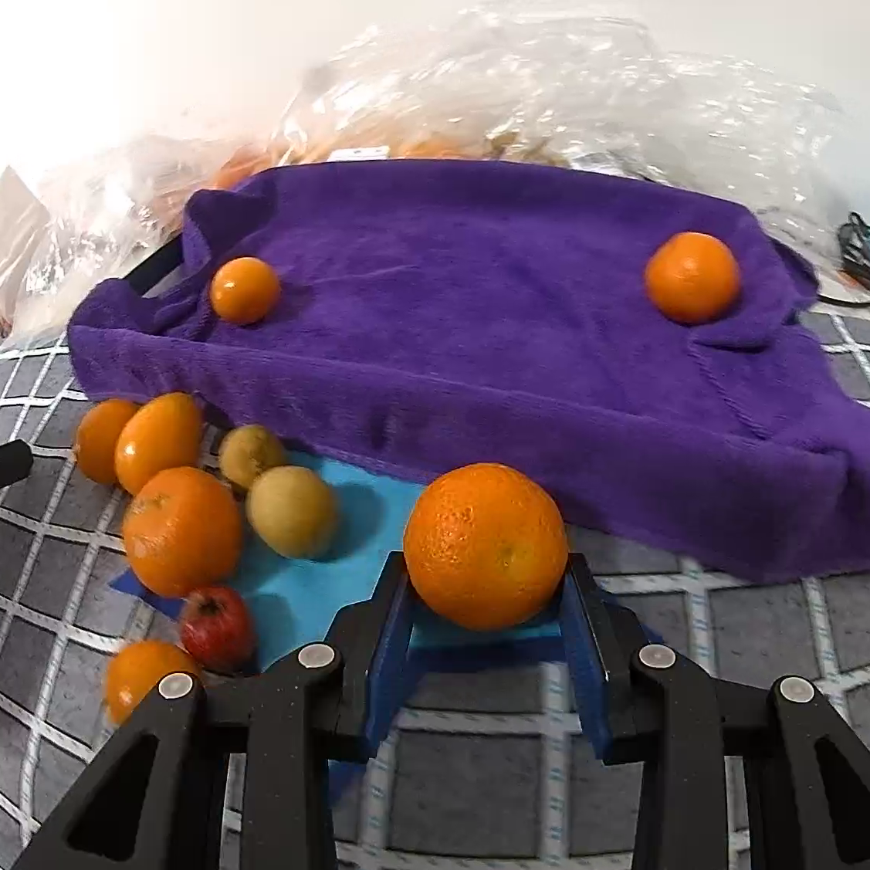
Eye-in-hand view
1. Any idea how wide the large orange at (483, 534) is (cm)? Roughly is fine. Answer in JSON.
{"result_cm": 4}
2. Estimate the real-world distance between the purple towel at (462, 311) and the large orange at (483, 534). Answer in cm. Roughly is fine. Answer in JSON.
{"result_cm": 13}
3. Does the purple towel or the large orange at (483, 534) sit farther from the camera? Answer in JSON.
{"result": "purple towel"}
